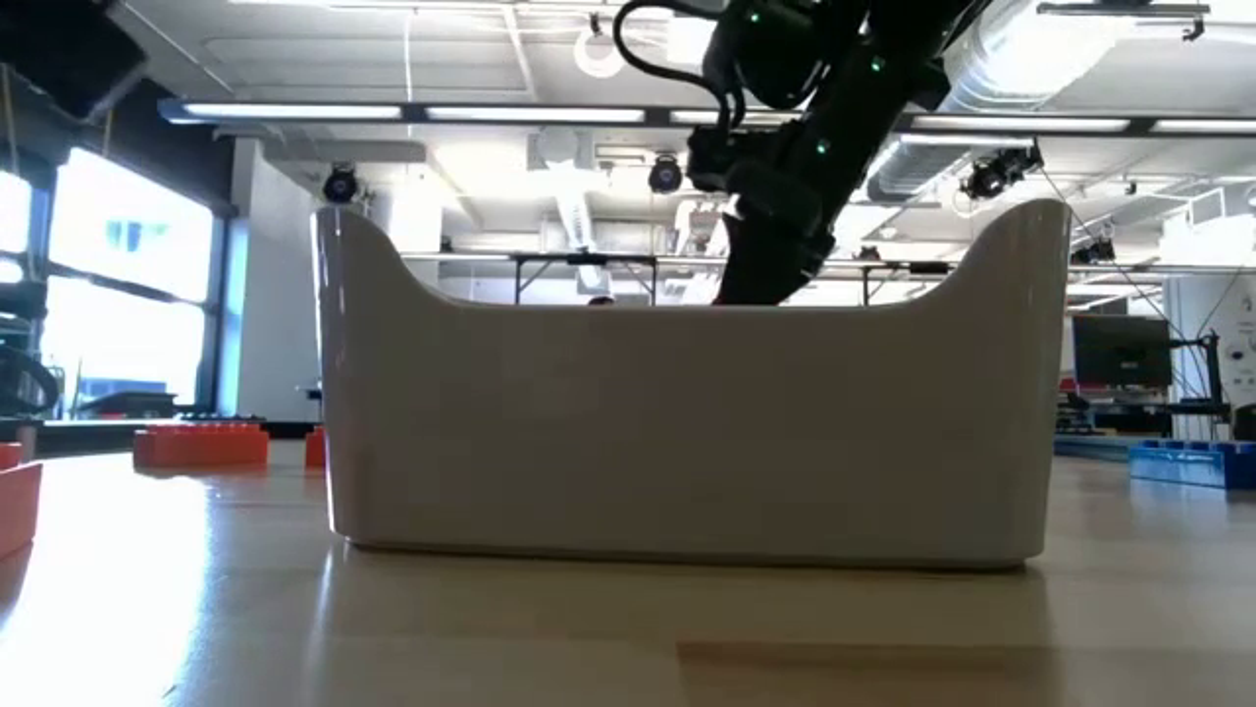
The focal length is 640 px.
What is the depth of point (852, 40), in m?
0.429
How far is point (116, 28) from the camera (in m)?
0.274
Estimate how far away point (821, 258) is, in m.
0.483
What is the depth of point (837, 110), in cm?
40.3
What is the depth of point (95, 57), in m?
0.269
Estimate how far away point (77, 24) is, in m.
0.265
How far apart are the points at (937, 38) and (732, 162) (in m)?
0.178
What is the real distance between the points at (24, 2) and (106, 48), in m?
0.027
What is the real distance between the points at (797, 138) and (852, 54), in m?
0.060
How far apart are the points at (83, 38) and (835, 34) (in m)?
0.397
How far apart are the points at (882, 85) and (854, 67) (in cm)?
2.1
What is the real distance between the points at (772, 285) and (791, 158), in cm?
8.6
